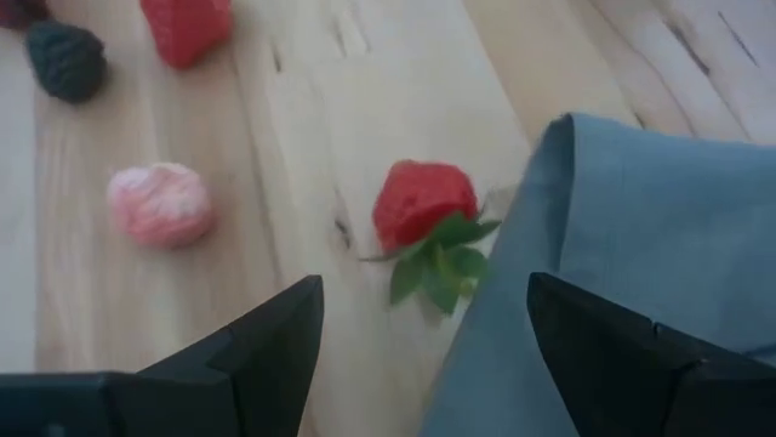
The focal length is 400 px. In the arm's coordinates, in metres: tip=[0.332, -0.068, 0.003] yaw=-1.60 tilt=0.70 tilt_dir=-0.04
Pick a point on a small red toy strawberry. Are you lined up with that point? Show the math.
Small red toy strawberry: at (424, 214)
Going straight down, the gripper lands at: (423, 293)
Gap right in the image ≈ -0.001 m
Gap up in the image ≈ 0.020 m
Image right, in the arm's axes = (cos(yaw), sin(yaw)) = (cos(-1.60), sin(-1.60)) = (-0.029, -1.000)
Image up, in the arm's axes = (-sin(yaw), cos(yaw)) = (1.000, -0.029)
Move = gap right × image right + gap up × image up = -0.001 × (-0.029, -1.000) + 0.020 × (1.000, -0.029) = (0.020, 0.000) m
New position = tip + move = (0.332, -0.068) + (0.020, 0.000) = (0.352, -0.068) m
Length of the move = √(0.020² + 0.000²) = 0.02000 m
Lined up (within 0.02 m)? 0.02000 ≥ 0.02, so no
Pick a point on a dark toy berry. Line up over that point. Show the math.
Dark toy berry: at (68, 61)
Going straight down, the gripper lands at: (423, 293)
Gap right in the image ≈ -0.125 m
Gap up in the image ≈ 0.081 m
Image right, in the arm's axes = (cos(yaw), sin(yaw)) = (cos(-1.60), sin(-1.60)) = (-0.029, -1.000)
Image up, in the arm's axes = (-sin(yaw), cos(yaw)) = (1.000, -0.029)
Move = gap right × image right + gap up × image up = -0.125 × (-0.029, -1.000) + 0.081 × (1.000, -0.029) = (0.085, 0.123) m
New position = tip + move = (0.332, -0.068) + (0.085, 0.123) = (0.417, 0.055) m
Length of the move = √(0.085² + 0.123²) = 0.150 m
Lined up to begin with (within 0.02 m)? 0.150 ≥ 0.02, so no
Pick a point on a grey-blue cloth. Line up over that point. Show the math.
Grey-blue cloth: at (643, 216)
Going straight down, the gripper lands at: (423, 293)
Gap right in the image ≈ 0.068 m
Gap up in the image ≈ 0.023 m
Image right, in the arm's axes = (cos(yaw), sin(yaw)) = (cos(-1.60), sin(-1.60)) = (-0.029, -1.000)
Image up, in the arm's axes = (-sin(yaw), cos(yaw)) = (1.000, -0.029)
Move = gap right × image right + gap up × image up = 0.068 × (-0.029, -1.000) + 0.023 × (1.000, -0.029) = (0.021, -0.069) m
New position = tip + move = (0.332, -0.068) + (0.021, -0.069) = (0.353, -0.137) m
Length of the move = √(0.021² + (-0.069)²) = 0.072 m
Lined up to begin with (within 0.02 m)? 0.072 ≥ 0.02, so no
